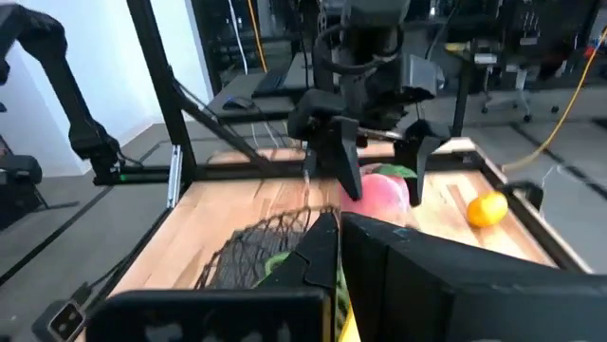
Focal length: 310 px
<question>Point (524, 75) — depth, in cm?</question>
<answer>310.9 cm.</answer>
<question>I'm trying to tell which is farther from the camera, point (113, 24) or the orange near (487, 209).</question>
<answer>Point (113, 24).</answer>
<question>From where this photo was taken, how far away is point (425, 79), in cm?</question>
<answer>31.1 cm.</answer>
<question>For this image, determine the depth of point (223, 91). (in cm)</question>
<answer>135.0 cm.</answer>
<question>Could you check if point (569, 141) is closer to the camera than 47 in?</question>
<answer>No.</answer>
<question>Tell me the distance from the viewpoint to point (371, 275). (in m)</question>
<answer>0.063 m.</answer>
